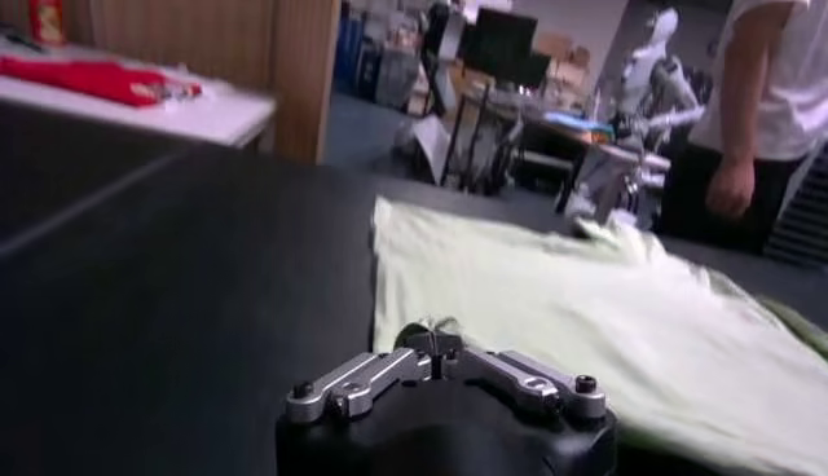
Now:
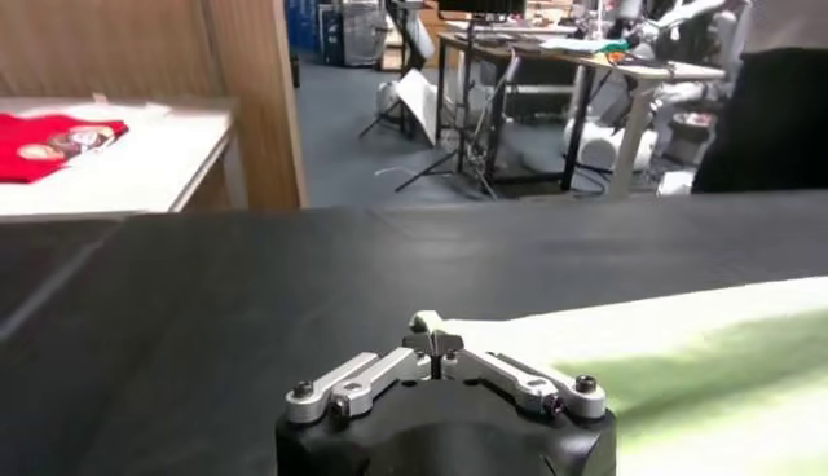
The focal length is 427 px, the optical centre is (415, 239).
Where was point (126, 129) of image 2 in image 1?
[200, 91]
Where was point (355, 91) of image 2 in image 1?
[378, 124]
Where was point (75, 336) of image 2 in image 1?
[176, 187]
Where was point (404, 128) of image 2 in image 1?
[414, 165]
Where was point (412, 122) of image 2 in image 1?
[422, 160]
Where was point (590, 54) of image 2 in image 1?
[581, 132]
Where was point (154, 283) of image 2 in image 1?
[221, 177]
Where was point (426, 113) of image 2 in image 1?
[436, 155]
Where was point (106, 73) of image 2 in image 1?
[183, 54]
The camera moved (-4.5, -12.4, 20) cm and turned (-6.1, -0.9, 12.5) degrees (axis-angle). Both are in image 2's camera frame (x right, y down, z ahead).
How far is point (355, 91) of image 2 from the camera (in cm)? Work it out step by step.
Same point in image 1: (378, 124)
Lens distortion: small
Without the rotation = (378, 124) rotated by (6.1, 0.9, -12.5) degrees = (354, 85)
Shift in y = 85 − 91 = -6 px, too small to triangulate
Estimated depth ≈ 469.1 cm
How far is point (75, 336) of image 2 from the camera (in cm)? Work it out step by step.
Same point in image 1: (176, 187)
Lens distortion: small
Without the rotation = (176, 187) rotated by (6.1, 0.9, -12.5) degrees = (171, 194)
Shift in y = 194 − 336 = -142 px
Pixels from centre = 194 − 239 = -45 px
Depth = (focal length × move down − pixels from centre × move ahead) ÷ shift = (427 × (-12.4) − (-45) × 20) ÷ (-142) = (-5294.8 − (-900)) ÷ (-142) = -4394.8 ÷ (-142) = 30.9 cm
